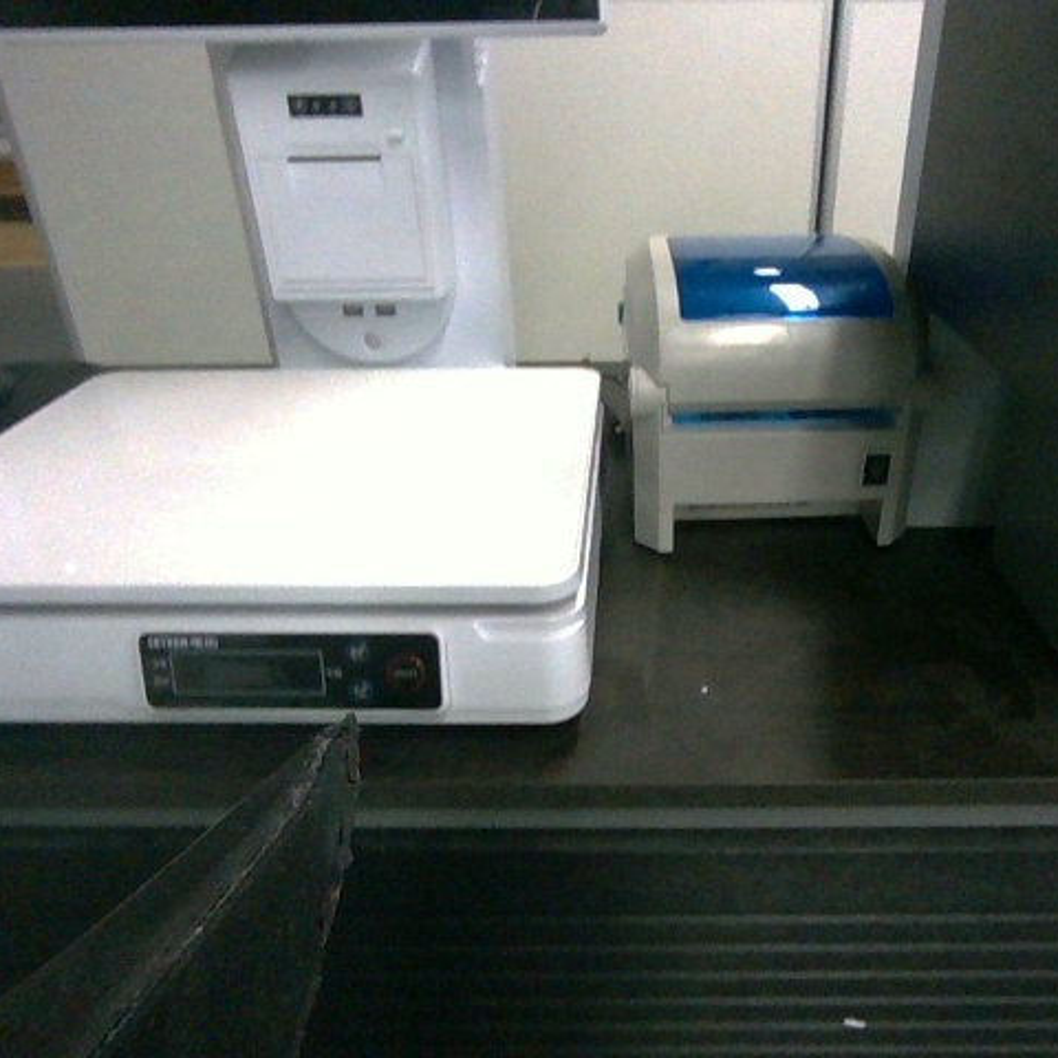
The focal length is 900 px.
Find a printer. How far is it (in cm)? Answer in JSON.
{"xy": [772, 342], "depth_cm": 49.7}
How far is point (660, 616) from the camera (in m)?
0.51
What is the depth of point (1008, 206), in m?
0.38
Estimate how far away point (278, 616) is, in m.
0.37
